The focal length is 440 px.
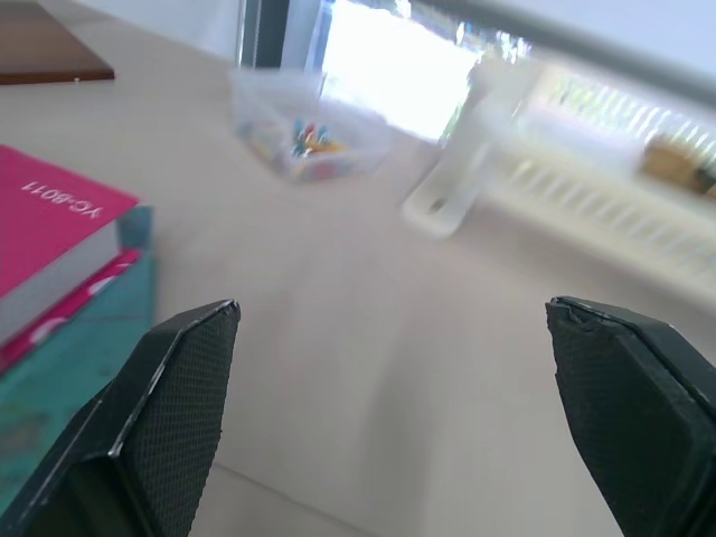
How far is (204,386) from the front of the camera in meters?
0.079

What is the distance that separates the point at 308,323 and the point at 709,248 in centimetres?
19.2

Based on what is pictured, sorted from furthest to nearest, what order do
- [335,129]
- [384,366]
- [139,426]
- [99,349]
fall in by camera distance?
[335,129]
[384,366]
[99,349]
[139,426]

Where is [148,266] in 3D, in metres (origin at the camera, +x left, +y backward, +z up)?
(0.080, -0.169, 0.002)

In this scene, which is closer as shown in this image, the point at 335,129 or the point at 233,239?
the point at 233,239

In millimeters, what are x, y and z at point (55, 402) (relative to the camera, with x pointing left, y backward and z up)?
(85, -122, -37)

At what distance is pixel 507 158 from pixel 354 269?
97mm

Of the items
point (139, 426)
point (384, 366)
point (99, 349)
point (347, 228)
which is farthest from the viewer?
point (347, 228)

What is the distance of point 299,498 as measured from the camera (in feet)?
0.476

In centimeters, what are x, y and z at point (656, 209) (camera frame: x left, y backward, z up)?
(-14.2, -20.3, 2.9)

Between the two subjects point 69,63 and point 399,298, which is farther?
point 69,63

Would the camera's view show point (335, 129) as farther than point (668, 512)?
Yes

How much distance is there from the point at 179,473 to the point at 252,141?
27.0cm

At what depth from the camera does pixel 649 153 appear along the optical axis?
340mm

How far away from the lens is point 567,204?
0.220 metres

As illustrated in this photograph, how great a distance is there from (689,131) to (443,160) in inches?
7.91

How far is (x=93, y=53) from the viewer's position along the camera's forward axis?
35.2 cm

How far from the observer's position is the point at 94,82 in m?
0.328

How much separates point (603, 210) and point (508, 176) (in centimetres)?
4.9

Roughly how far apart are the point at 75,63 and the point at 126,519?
377mm

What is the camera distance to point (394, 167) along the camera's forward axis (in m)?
0.337

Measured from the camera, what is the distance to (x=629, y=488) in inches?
2.69

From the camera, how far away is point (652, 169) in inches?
12.80
